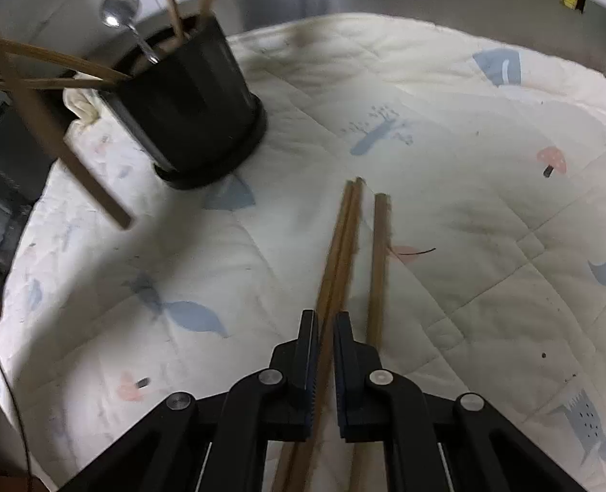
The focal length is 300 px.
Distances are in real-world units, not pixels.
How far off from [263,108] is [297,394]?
0.232 metres

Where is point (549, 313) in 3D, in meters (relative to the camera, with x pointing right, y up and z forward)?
(0.137, -0.039, 0.120)

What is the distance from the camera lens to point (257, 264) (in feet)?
0.601

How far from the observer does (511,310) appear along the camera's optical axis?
0.128 meters

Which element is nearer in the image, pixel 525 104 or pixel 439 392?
pixel 439 392

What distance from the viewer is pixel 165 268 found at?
20.1 cm

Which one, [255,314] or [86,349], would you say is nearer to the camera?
[255,314]

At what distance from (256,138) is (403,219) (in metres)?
0.134

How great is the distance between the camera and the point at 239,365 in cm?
15.7

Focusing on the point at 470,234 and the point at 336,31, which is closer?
the point at 470,234

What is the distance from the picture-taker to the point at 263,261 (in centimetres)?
18.3

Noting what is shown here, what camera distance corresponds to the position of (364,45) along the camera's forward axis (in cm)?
22.3

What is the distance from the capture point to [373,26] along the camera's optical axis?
0.211m

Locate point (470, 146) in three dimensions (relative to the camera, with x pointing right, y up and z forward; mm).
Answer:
(119, 71, 177)

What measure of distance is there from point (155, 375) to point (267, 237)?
12.3 cm

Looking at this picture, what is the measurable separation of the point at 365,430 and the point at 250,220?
0.157m

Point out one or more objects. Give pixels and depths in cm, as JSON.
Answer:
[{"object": "quilted cloth", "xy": [513, 197], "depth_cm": 15.4}]

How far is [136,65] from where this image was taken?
0.191 m
